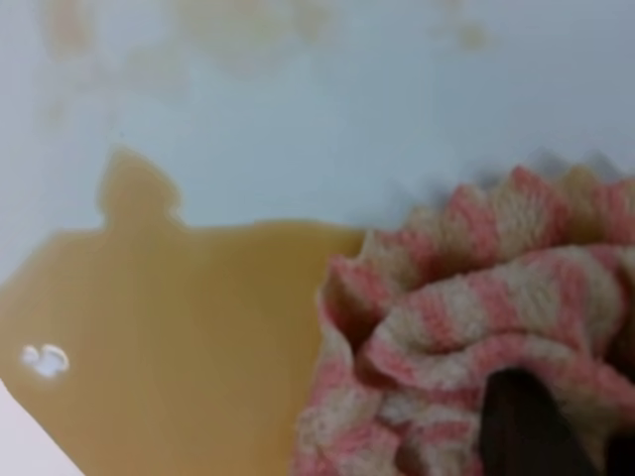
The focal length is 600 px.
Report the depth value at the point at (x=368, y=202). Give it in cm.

The point at (x=368, y=202) sits about 14.3 centimetres away.

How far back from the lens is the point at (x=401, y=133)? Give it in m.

The point at (x=401, y=133) sits about 0.141 metres away.

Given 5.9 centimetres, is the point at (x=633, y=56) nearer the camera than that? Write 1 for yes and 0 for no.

0

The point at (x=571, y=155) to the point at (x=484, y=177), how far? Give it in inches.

About 0.8 inches.

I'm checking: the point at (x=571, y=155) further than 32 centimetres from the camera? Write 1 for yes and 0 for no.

0

